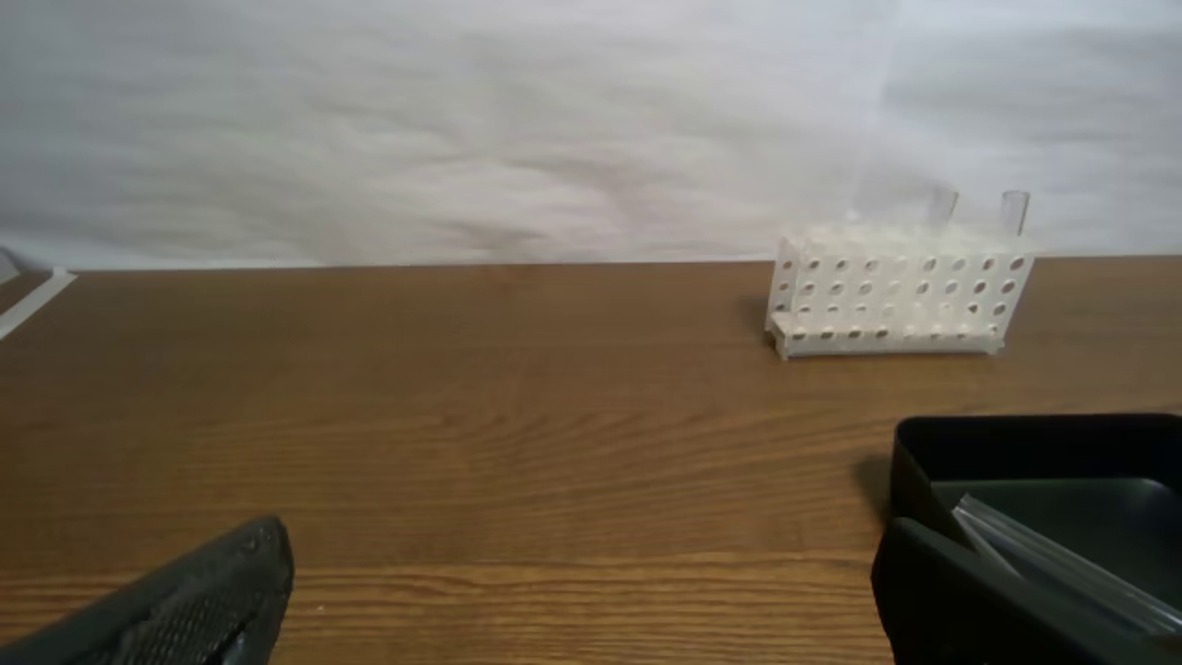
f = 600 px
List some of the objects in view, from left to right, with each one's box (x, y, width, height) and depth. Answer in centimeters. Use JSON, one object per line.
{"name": "white test tube rack", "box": [766, 192, 268, 166], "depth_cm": 44.6}
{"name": "black plastic bin", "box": [874, 414, 308, 251], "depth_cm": 34.4}
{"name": "clear plastic tube", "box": [953, 495, 229, 140], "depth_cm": 30.5}

